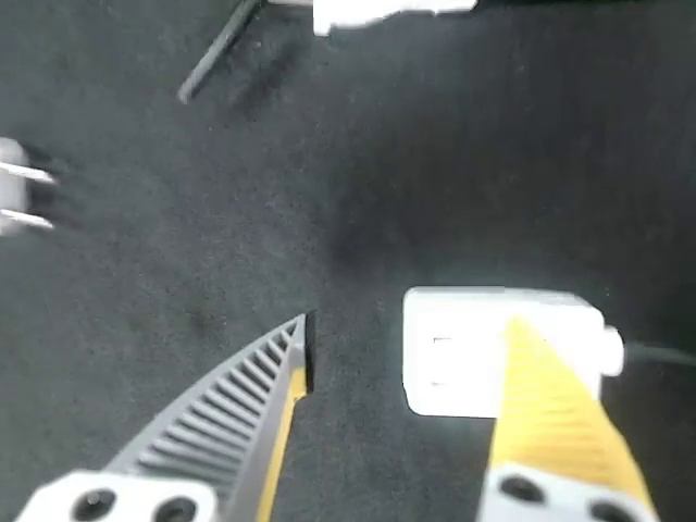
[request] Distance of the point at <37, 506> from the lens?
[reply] 6.8 cm
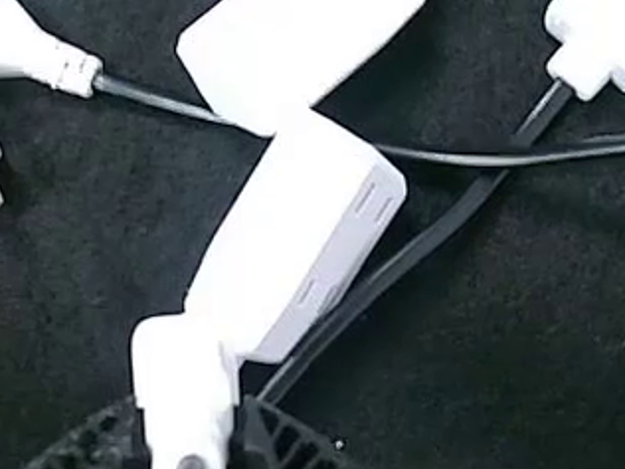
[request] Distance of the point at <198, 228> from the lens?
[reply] 20.7 cm
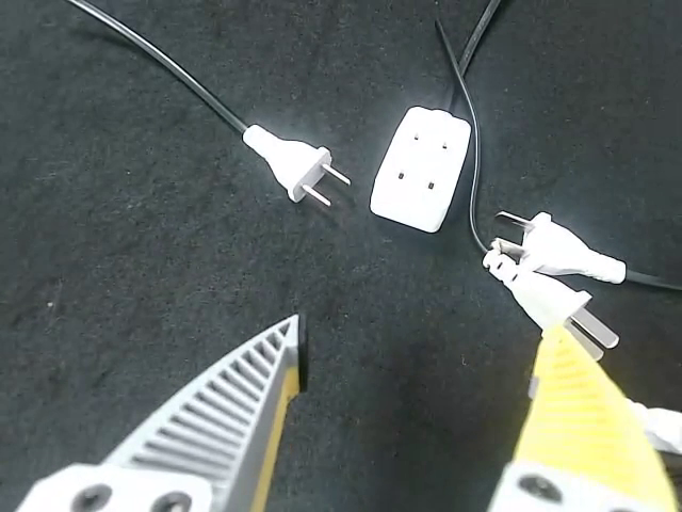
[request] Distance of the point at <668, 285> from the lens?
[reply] 18.9 cm
